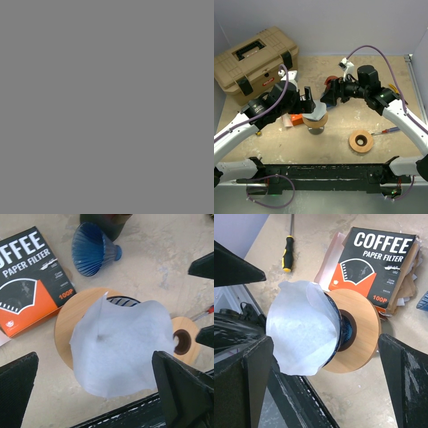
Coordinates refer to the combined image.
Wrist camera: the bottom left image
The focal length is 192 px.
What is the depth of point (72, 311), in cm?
23.8
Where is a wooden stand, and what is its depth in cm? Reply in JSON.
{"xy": [65, 326], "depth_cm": 23.5}
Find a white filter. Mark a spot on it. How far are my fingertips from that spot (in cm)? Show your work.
Where the fingertips would meet: at (98, 354), depth ≈ 14.8 cm
White filter: at (117, 348), depth ≈ 16.5 cm
Ahead = object depth - fingertip depth = 16.5 - 14.8 = 1.7 cm
Right of the fingertips ≈ 1.6 cm
Down from the fingertips ≈ -0.2 cm
Total distance = √(ahead² + right² + down²) = √(1.7² + 1.6² + (-0.2)²) = 2.3 cm
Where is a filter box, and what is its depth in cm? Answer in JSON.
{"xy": [17, 276], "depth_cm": 29.3}
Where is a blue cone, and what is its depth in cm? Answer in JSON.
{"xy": [90, 250], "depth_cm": 38.1}
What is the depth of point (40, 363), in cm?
35.8
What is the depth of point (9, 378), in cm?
9.9
